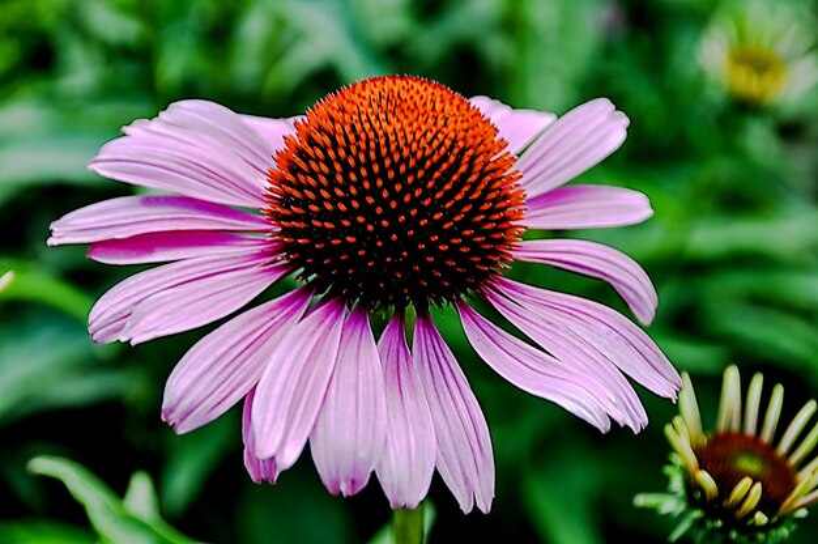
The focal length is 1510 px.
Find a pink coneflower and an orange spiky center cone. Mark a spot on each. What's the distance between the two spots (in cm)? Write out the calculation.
Pink coneflower: at (362, 259), depth ≈ 20.5 cm
Orange spiky center cone: at (395, 194), depth ≈ 20.9 cm
Gap across the image ≈ 1.0 cm
Depth gap = 20.9 − 20.5 = 0.4 cm
Straight-line distance = √(gap across the image² + depth gap²) = √(1.0² + 0.4²) = 1.1 cm
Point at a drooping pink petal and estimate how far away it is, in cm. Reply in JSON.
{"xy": [149, 219], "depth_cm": 20.3}
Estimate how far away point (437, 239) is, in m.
0.21
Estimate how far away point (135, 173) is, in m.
0.20
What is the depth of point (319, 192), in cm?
21.2
